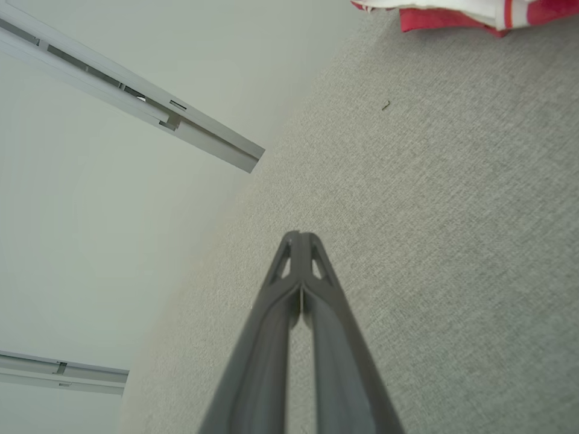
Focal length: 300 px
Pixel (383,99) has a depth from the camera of 0.226 m.
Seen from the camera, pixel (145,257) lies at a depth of 0.851 m.
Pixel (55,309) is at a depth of 0.883 m.
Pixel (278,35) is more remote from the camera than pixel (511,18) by 0.465 m.
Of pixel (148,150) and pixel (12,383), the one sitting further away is pixel (12,383).
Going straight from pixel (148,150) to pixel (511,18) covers 0.710 m.
